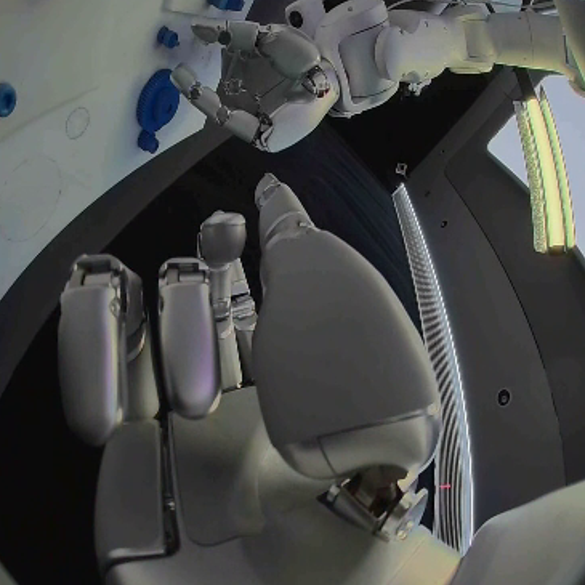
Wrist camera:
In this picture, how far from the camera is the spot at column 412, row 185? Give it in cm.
262.9
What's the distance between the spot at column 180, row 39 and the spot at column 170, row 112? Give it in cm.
6.7
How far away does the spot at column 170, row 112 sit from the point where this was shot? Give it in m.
0.180
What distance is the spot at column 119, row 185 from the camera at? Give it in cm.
20.6
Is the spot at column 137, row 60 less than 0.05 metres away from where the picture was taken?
no
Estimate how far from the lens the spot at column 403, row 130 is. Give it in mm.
2432
